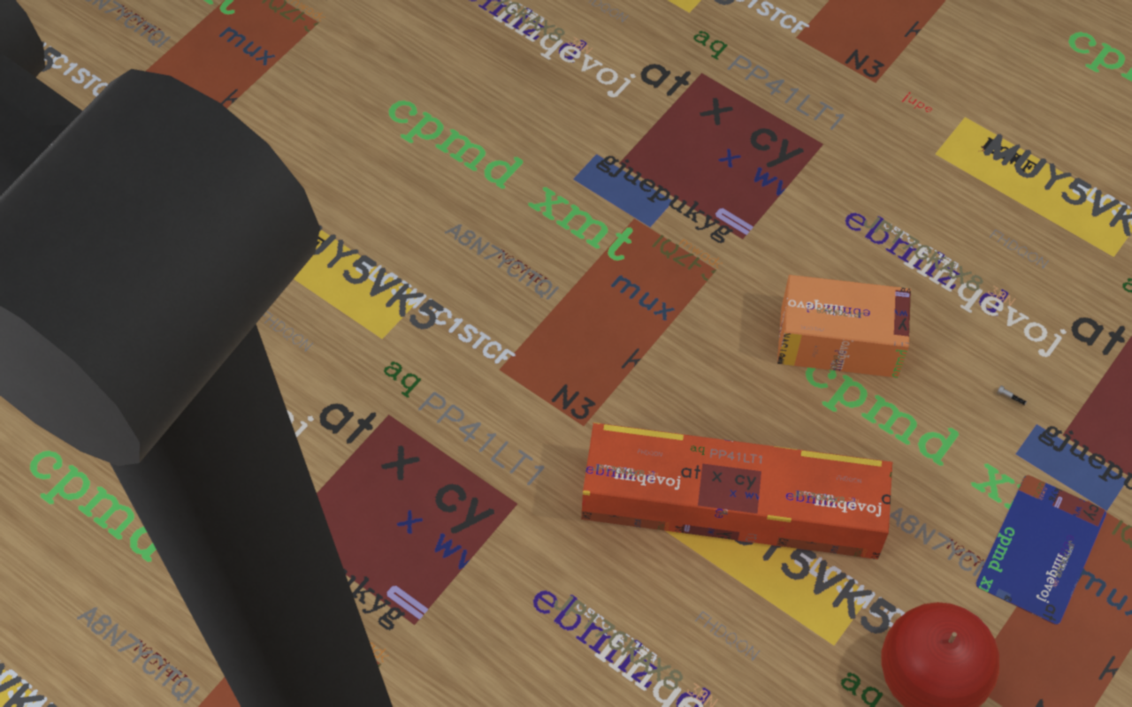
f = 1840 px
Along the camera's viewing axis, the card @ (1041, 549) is 1120 millimetres out.
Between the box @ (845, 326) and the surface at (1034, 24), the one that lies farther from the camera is the surface at (1034, 24).
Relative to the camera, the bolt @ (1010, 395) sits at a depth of 1169 millimetres.
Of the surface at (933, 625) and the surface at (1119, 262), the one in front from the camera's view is the surface at (933, 625).
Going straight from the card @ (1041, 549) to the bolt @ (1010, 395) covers 105 millimetres.
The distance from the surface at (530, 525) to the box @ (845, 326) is 233 millimetres.
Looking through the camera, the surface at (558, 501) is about 1131 millimetres away.
